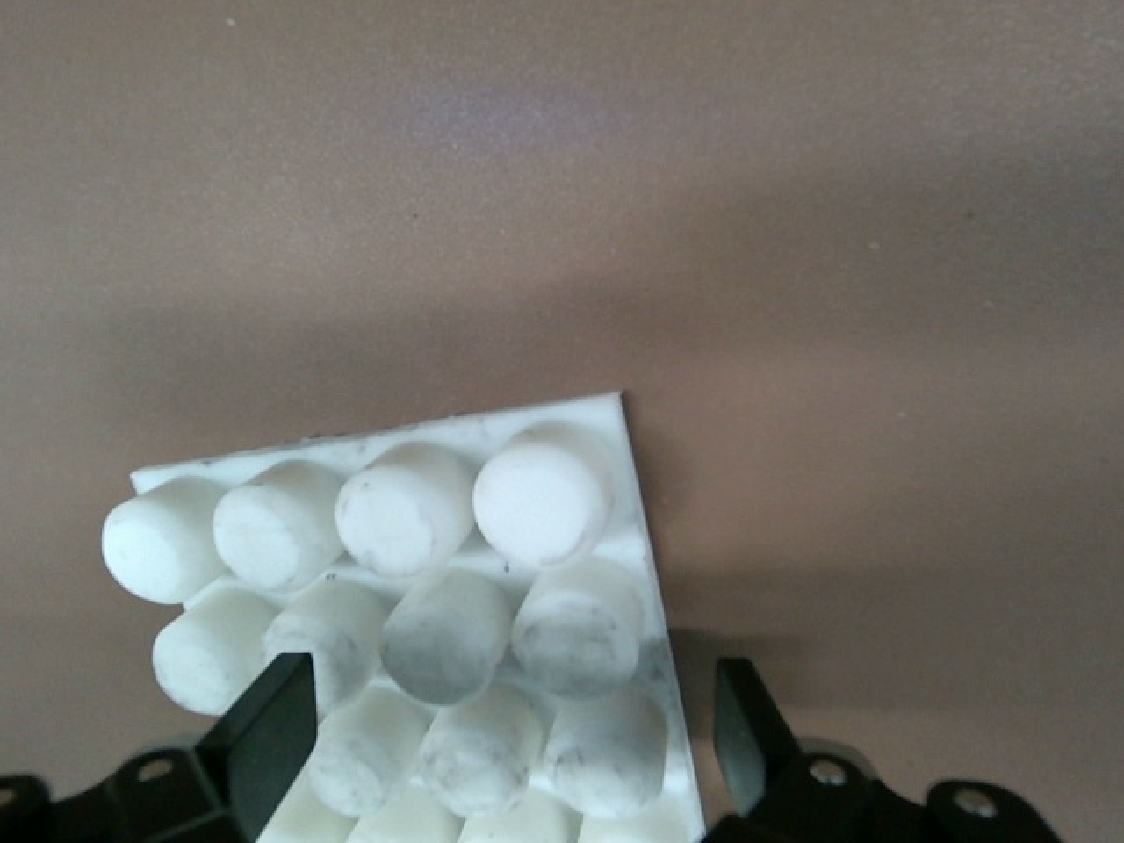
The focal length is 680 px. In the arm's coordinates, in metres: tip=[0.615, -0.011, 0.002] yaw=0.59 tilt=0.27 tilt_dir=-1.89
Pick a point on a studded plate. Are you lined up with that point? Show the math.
Studded plate: pixel (438, 615)
Going straight down, the gripper lands at: (525, 661)
Error right in the image ≈ -0.016 m
Error up in the image ≈ 0.021 m
Image right, in the arm's axes = (cos(yaw), sin(yaw)) = (cos(0.59), sin(0.59)) = (0.831, 0.556)
Image up, in the arm's axes = (-sin(yaw), cos(yaw)) = (-0.556, 0.831)
Move = error right × image right + error up × image up = -0.016 × (0.831, 0.556) + 0.021 × (-0.556, 0.831) = (-0.025, 0.009) m
Goal = tip + move = (0.615, -0.011) + (-0.025, 0.009) = (0.590, -0.002) m
Distance to move = √((-0.025)² + 0.009²) = 0.027 m
Lined up (within 0.02 m)? 0.027 ≥ 0.02, so no
